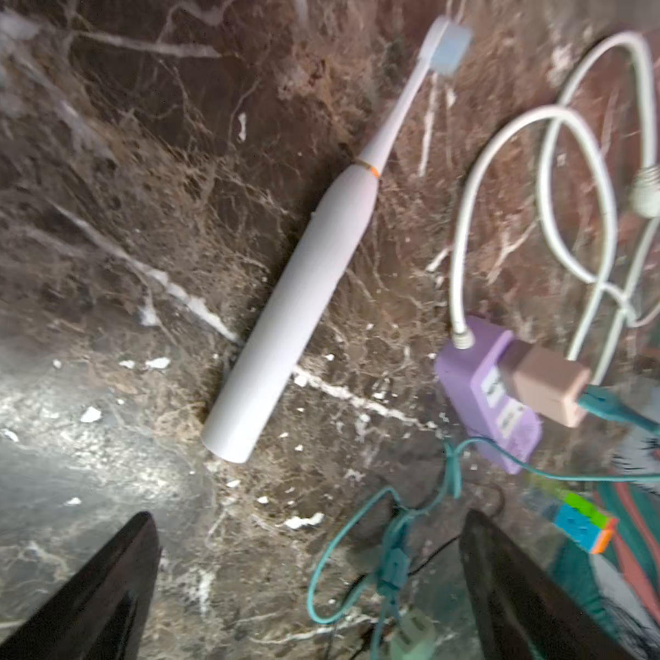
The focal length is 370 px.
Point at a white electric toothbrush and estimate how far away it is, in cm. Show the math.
Location: (256, 383)
Edge pixels: (308, 224), (354, 249)
Size in pixels = sqrt((354 - 308)^2 + (249 - 224)^2) = 52 px
True size: about 2.3 cm
Distance = focal length * true size / size in pixels = 370 * 2.3 / 52 = 16.4 cm
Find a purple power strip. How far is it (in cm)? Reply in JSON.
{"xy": [498, 418], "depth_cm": 28.3}
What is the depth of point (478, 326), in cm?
26.3
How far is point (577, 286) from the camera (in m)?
0.37
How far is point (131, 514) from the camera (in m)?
0.17
